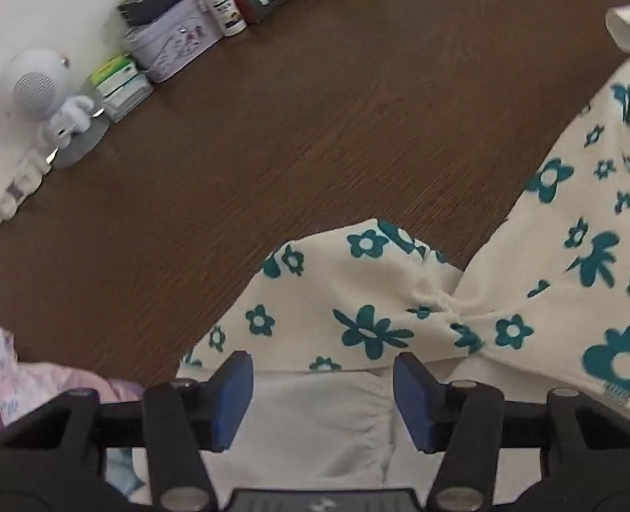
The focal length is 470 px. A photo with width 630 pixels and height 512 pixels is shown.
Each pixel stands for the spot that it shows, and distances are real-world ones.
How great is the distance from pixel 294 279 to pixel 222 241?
0.350 ft

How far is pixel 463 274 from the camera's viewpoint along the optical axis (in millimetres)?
188

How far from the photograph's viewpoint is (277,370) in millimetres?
195

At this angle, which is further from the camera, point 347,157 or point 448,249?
point 347,157

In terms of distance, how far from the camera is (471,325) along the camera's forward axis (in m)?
0.172

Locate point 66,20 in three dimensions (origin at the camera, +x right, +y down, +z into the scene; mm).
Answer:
(-282, -265, 425)

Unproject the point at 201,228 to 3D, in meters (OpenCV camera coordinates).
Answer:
(-0.074, -0.018, 0.300)

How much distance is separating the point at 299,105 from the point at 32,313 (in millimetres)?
270

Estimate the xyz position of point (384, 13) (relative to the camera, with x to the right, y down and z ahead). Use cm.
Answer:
(6.3, -22.4, 38.7)

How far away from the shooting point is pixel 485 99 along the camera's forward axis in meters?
0.272

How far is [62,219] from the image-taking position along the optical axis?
0.388 m

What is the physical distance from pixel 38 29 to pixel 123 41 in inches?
4.12

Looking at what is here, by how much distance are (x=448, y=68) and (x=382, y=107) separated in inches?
2.31

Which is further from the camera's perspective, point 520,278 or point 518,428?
point 520,278

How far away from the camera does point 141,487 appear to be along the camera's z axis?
0.190 m

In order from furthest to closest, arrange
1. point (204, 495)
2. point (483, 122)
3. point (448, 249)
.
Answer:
point (483, 122) > point (448, 249) > point (204, 495)

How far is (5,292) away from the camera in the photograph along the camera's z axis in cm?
36.5

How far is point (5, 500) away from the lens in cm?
5.1

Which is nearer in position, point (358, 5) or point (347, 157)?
point (347, 157)

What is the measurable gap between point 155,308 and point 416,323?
0.551 ft

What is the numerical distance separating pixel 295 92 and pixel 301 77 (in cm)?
2.2

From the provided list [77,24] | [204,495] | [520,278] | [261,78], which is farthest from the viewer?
[77,24]

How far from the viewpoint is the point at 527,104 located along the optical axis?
257 millimetres
